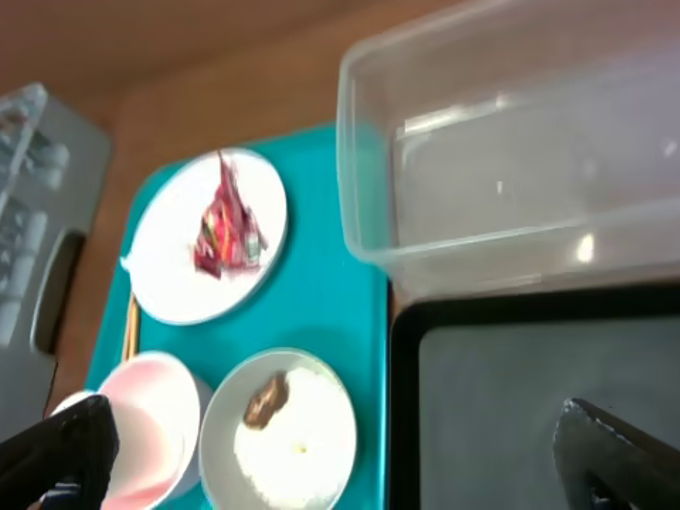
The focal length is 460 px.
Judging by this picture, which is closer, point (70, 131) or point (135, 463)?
point (135, 463)

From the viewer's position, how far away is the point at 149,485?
1.125 feet

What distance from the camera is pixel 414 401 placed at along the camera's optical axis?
328mm

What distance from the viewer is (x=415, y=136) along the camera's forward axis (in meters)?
0.418

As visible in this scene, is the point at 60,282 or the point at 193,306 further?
the point at 60,282

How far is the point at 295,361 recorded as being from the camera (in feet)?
1.120

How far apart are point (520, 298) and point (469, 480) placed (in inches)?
4.84

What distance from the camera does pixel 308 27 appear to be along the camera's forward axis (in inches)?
22.31

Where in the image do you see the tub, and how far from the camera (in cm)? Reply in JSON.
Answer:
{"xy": [564, 142], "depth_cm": 36.6}

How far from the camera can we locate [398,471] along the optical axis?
301 mm

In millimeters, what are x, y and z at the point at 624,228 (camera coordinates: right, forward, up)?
(160, 260, 15)

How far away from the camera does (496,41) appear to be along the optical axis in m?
0.347

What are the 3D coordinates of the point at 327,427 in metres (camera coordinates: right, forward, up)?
(-0.009, 0.336, -0.126)

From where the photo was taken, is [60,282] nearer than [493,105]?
No

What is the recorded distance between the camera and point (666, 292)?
281 millimetres

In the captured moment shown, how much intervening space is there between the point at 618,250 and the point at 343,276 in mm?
204

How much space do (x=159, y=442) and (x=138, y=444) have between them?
0.028 meters

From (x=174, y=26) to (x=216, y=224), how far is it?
32.0 cm
